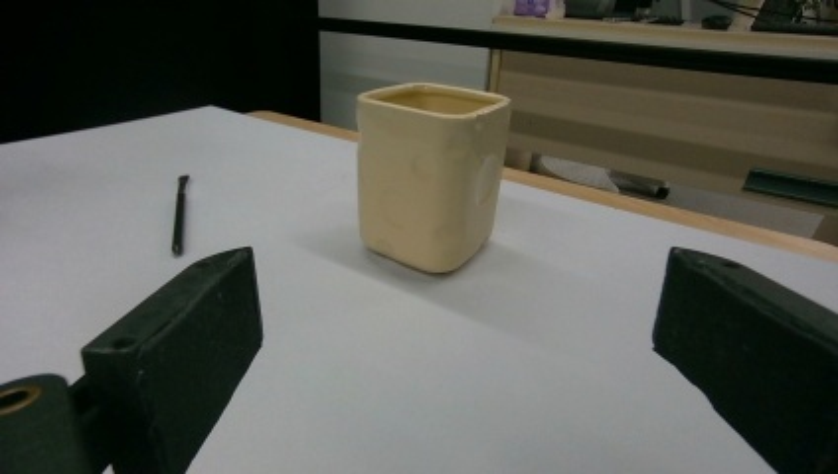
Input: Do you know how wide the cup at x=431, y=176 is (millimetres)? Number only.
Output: 96
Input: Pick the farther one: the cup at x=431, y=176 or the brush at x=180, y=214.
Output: brush
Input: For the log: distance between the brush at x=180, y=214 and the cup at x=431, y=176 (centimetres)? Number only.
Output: 22.0
